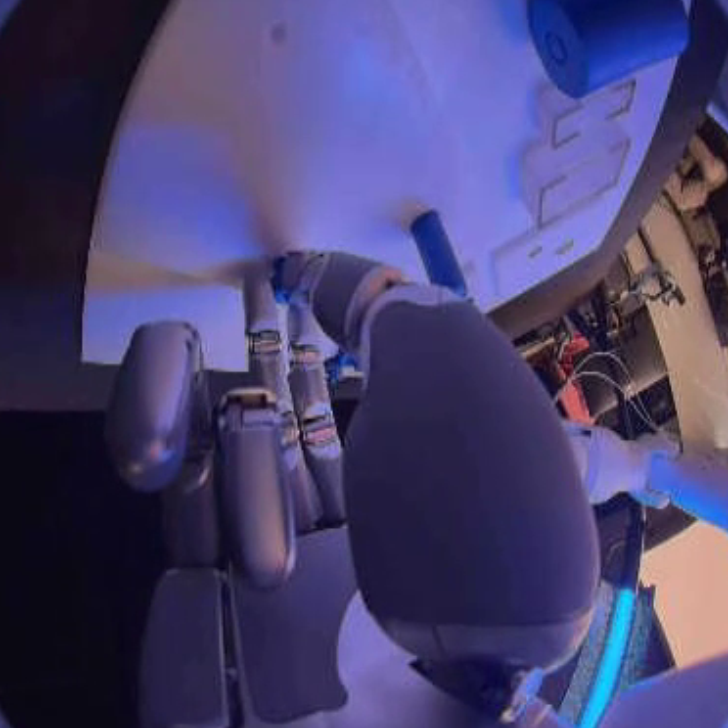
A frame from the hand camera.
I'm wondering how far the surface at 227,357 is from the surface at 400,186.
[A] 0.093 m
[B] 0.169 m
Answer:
[B]
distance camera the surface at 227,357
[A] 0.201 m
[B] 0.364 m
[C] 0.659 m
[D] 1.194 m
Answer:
[A]
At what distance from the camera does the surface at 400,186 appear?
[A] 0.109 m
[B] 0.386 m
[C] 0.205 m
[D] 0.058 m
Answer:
[A]
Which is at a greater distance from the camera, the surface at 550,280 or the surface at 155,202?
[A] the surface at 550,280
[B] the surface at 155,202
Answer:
[A]
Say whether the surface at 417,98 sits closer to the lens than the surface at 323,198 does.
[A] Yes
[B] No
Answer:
[A]
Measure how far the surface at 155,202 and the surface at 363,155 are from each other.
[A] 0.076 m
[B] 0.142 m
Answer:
[A]
